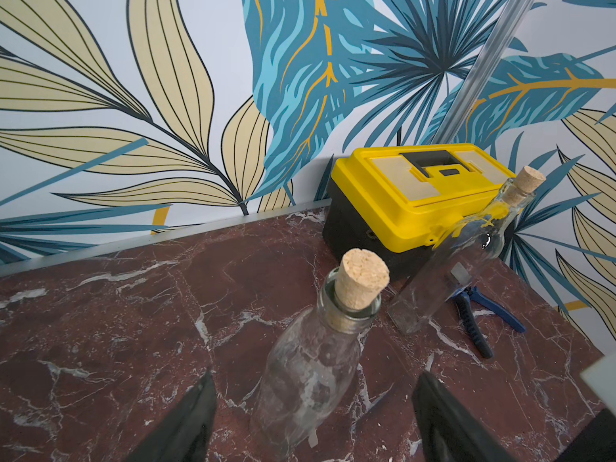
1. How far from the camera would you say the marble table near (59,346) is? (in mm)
306 mm.
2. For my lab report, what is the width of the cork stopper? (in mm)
21 mm.
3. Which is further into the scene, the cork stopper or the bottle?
The bottle.
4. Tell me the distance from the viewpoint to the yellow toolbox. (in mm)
369 mm.
